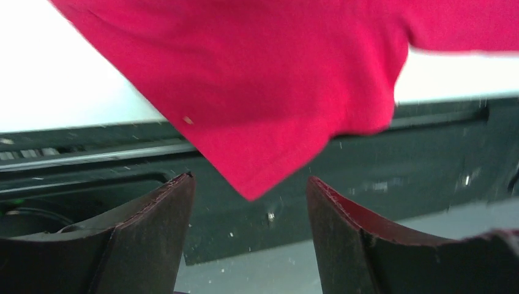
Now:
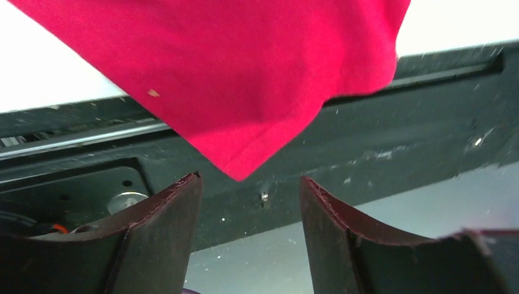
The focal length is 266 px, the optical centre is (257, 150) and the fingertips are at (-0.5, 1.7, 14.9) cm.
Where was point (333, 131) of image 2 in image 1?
[337, 163]
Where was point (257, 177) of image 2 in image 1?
[266, 199]
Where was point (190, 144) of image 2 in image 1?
[212, 165]
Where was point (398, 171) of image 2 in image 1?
[394, 202]
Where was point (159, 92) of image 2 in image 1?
[192, 119]
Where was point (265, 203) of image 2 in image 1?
[271, 223]
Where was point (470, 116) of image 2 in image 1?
[460, 157]
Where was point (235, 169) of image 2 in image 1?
[248, 190]
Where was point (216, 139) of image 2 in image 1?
[234, 162]
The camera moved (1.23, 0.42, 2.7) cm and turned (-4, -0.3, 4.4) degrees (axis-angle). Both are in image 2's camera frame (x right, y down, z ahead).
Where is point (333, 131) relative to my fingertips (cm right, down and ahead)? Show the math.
Match in image 1: (337, 163)
Lens distortion: small
Without the rotation = (337, 163) rotated by (4, 0.3, -4.4) degrees = (339, 138)
Shift in y = 138 − 131 = 7 px, too small to triangulate
Estimated depth ≈ 22.0 cm
Right of the camera = (x − centre x) × depth ÷ focal length = (333 − 257) × 22.0 ÷ 266 = 6.3 cm
Down from the camera = (y − centre y) × depth ÷ focal length = (131 − 150) × 22.0 ÷ 266 = -1.6 cm
From the fingertips = (right, down, depth) − fingertips = (6.3, -1.6, 22.0) − (-0.5, 1.7, 14.9) = (6.8, -3.3, 7.1) cm
Between the fingers? no
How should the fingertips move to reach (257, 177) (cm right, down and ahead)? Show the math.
Match in image 1: (266, 199)
Lens distortion: small
Without the rotation = (266, 199) rotated by (4, 0.3, -4.4) degrees = (270, 179)
Shift in x = 270 − 257 = 13 px
Pixels from centre = 270 − 257 = 13 px
Depth = (focal length × move right − pixels from centre × move ahead) ÷ shift = (266 × 1.23 − 13 × 2.7) ÷ 13 = (327.18 − 35.1) ÷ 13 = 292.08 ÷ 13 = 22.5 cm
Right of the camera = (x − centre x) × depth ÷ focal length = (257 − 257) × 22.5 ÷ 266 = 0.0 cm
Down from the camera = (y − centre y) × depth ÷ focal length = (177 − 150) × 22.5 ÷ 266 = 2.3 cm
From the fingertips = (right, down, depth) − fingertips = (0.0, 2.3, 22.5) − (-0.5, 1.7, 14.9) = (0.5, 0.6, 7.6) cm
Between the fingers? no
